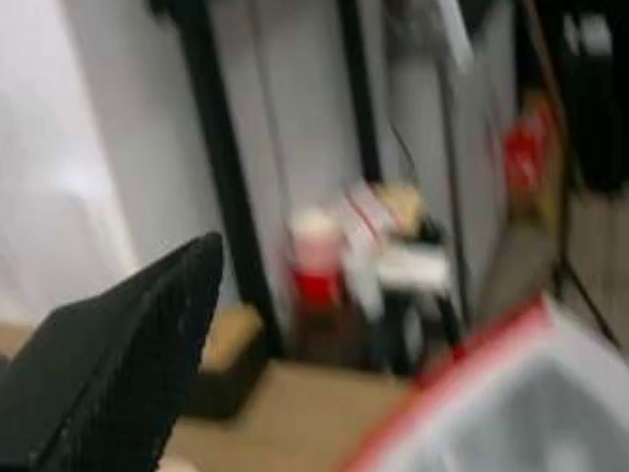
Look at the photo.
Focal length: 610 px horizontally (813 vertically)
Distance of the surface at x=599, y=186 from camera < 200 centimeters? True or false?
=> False.
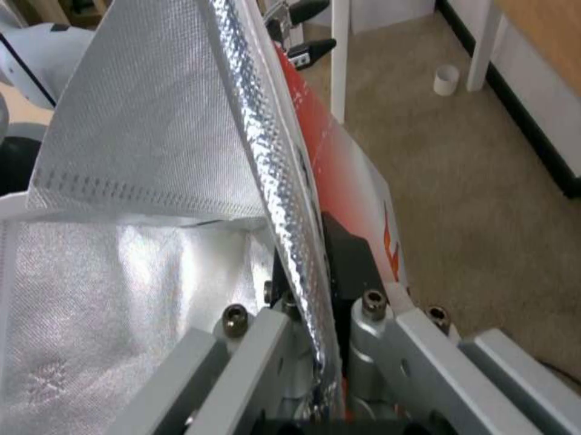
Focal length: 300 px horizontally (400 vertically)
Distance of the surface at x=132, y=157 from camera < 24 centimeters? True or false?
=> True.
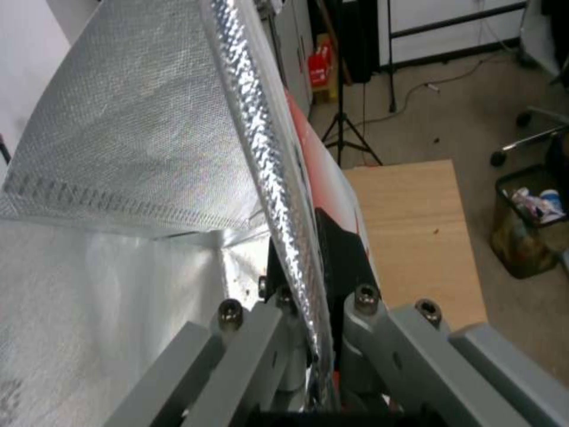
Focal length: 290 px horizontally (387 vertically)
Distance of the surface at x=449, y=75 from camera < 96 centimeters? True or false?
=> False.
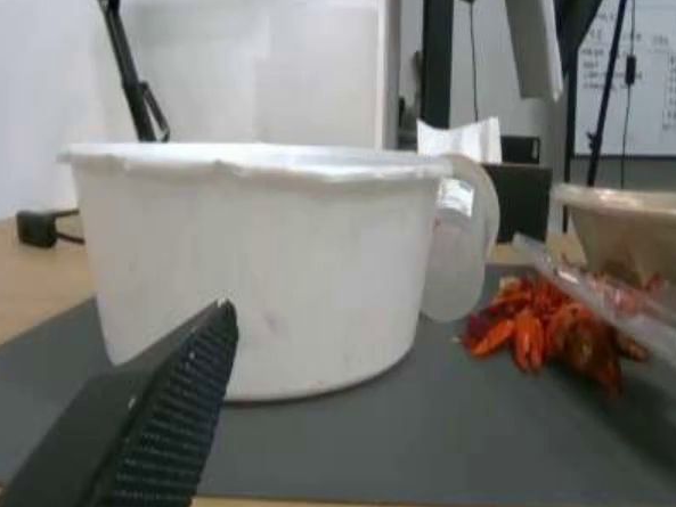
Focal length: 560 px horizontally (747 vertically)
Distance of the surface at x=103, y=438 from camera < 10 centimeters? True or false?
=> True.
